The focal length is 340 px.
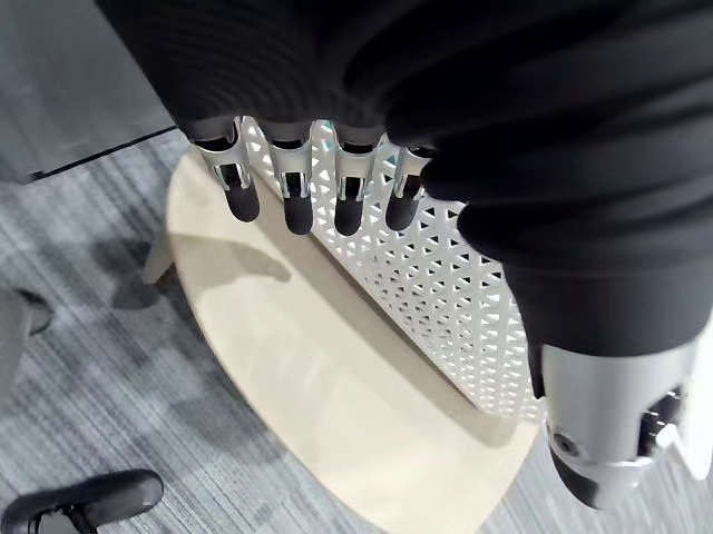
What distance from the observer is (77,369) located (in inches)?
17.28

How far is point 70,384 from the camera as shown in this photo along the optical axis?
43.5 centimetres

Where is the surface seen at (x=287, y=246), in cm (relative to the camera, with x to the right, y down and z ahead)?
(-4.2, -1.7, 18.4)

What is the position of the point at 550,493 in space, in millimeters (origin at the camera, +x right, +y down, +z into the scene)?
(511, 595, 925)

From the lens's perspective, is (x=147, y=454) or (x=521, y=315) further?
(x=147, y=454)

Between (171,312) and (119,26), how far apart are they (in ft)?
1.668

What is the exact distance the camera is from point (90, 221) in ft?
1.508

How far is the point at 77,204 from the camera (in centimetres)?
45.3

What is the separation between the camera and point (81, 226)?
17.88 inches

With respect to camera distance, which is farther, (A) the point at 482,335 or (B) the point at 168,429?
(B) the point at 168,429

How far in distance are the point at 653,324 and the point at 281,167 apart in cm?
11.9

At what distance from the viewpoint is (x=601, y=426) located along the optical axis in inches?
2.67

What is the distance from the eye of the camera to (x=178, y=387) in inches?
19.49

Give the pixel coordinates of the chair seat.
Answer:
(313, 368)

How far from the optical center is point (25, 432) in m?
0.409

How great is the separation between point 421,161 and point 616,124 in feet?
0.250

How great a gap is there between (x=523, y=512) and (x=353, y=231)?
1.030 m
